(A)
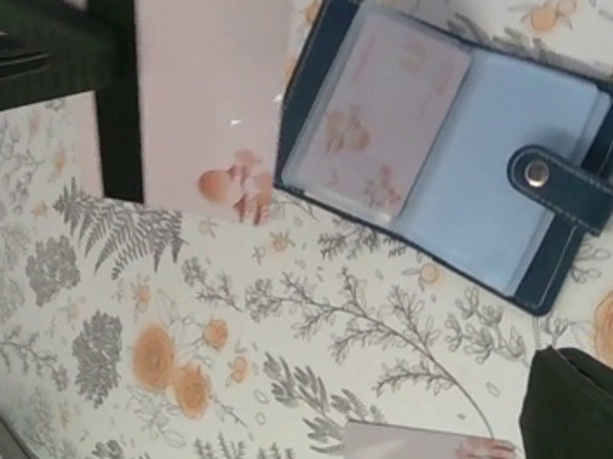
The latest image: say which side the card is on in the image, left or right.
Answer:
Right
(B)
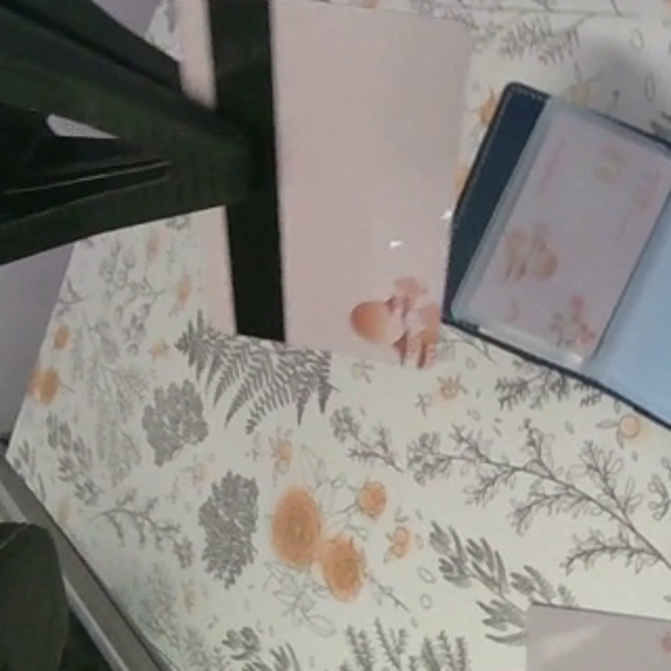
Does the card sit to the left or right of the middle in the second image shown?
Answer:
Right
